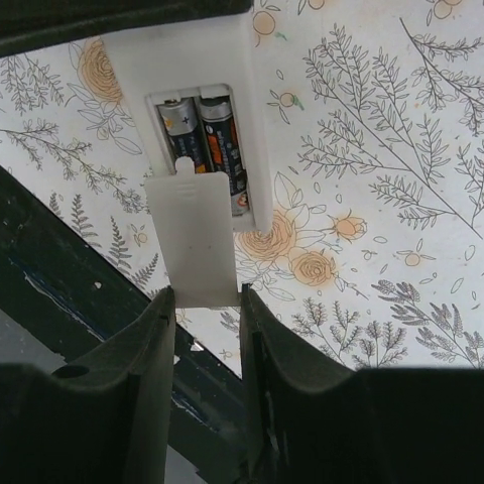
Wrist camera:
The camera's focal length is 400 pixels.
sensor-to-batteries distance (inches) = 4.6
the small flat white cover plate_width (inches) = 0.9
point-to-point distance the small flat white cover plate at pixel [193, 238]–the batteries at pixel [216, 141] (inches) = 1.2
